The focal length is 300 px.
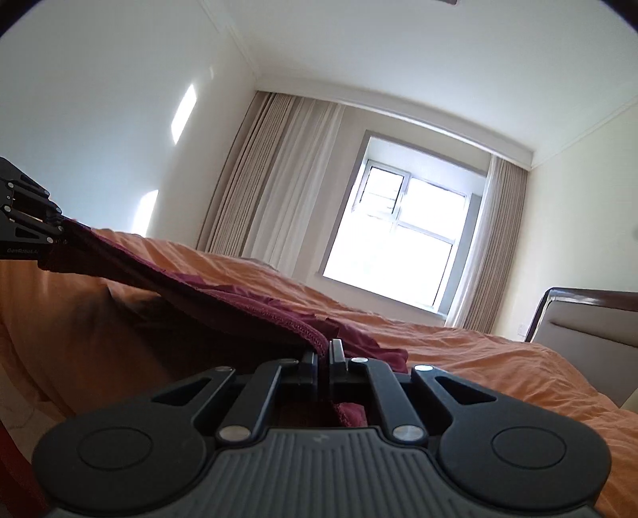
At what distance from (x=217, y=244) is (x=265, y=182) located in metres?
0.837

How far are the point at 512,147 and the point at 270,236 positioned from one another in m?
2.808

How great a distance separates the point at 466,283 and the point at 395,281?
990mm

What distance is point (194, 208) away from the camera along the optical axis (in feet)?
9.200

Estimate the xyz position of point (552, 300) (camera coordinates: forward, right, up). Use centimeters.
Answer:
(153.2, 153.1, -15.8)

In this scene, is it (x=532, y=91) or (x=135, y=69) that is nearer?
(x=135, y=69)

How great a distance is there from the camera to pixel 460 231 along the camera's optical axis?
335.9cm

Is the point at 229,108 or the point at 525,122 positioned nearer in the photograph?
the point at 525,122

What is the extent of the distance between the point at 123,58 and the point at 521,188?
147.01 inches

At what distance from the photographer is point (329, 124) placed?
2.927 metres

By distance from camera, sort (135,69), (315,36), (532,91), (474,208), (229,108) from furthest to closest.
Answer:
(474,208)
(229,108)
(315,36)
(532,91)
(135,69)

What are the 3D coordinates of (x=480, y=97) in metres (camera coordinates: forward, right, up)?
(2.048, 1.431, 1.621)

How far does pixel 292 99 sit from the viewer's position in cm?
296.6

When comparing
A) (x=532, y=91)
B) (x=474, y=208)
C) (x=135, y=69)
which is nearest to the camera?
(x=135, y=69)

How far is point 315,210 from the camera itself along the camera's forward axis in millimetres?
3058

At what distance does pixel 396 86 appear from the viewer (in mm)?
2443

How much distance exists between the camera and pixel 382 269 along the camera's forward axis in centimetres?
357.0

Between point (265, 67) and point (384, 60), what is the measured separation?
4.607 feet

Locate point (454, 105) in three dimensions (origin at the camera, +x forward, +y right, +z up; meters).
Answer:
(2.370, 1.305, 1.690)

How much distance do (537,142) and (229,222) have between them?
3400mm

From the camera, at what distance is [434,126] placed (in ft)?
8.637

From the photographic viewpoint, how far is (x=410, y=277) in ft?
11.621

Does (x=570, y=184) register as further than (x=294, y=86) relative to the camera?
No
